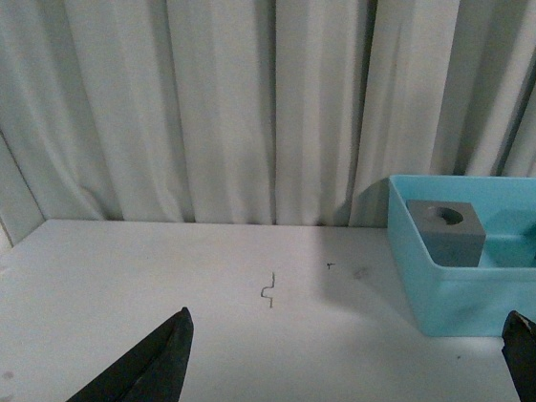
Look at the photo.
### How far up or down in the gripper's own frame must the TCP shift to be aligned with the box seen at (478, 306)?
0.19 metres down.

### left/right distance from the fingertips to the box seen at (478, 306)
0.17 metres to the right.

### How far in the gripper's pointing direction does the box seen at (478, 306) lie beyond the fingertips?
0.23 metres.

